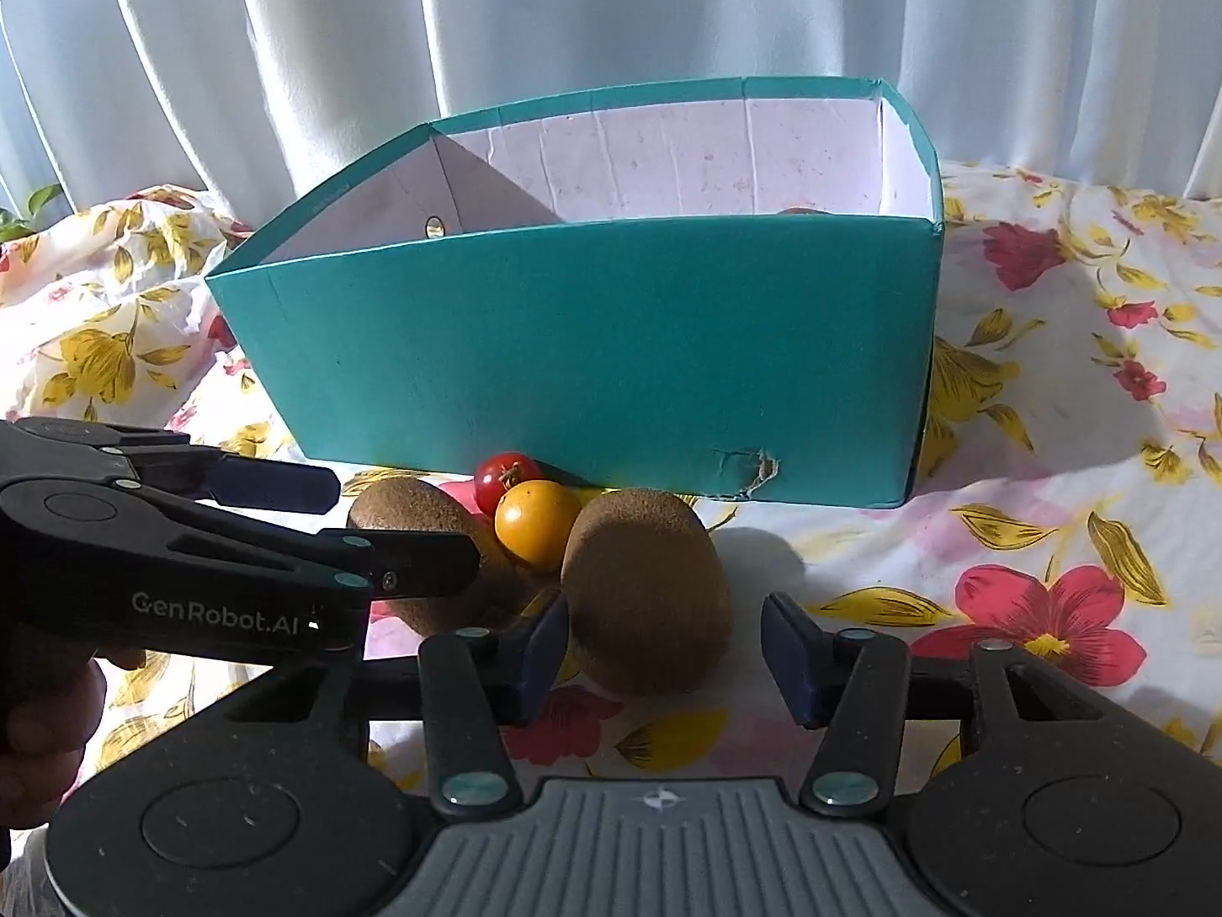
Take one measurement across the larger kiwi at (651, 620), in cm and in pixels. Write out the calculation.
Physical span ≈ 6.0 cm
Opposite edges: (628, 489), (664, 694)
Span in the image = sqrt((664 - 628)^2 + (694 - 489)^2) = 208 px
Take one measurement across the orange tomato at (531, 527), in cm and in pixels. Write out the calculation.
Physical span ≈ 2.9 cm
Opposite edges: (520, 562), (547, 480)
Span in the image = sqrt((547 - 520)^2 + (562 - 480)^2) = 86 px
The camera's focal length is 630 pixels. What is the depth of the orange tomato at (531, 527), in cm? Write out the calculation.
Depth = focal length * physical span / span in the image = 630 * 2.9 / 86 = 21.2 cm
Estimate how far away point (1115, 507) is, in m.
0.192
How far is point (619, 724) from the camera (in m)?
0.170
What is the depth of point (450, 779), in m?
0.057
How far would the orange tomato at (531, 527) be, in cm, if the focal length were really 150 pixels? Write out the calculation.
Depth = focal length * physical span / span in the image = 150 * 2.9 / 86 = 5.1 cm
